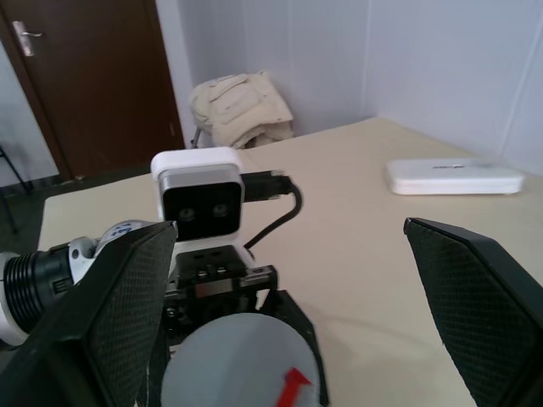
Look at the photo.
Between pixel (227, 198) and the lid located at (242, 363), the one closer to the camera is the lid located at (242, 363).
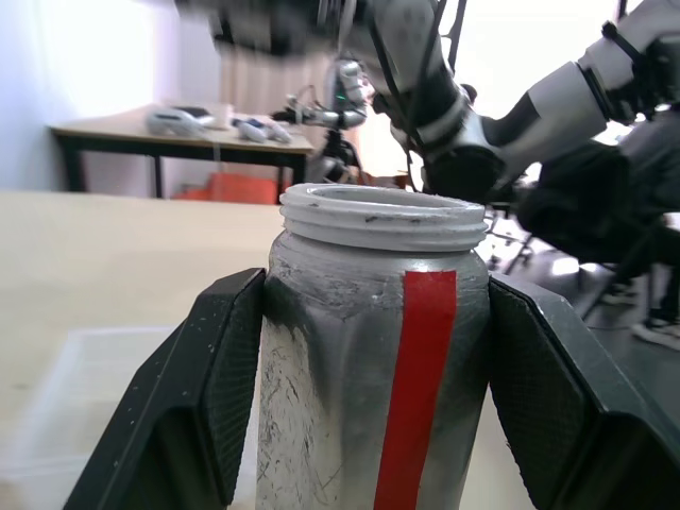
Between pixel (455, 277) and pixel (405, 55), the one closer to the camera is pixel (455, 277).
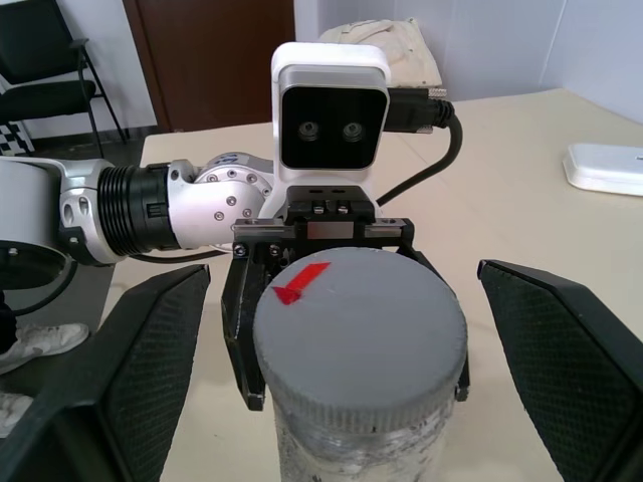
Between the grey lid located at (360, 330) and pixel (549, 29), the one closer to the camera is the grey lid located at (360, 330).
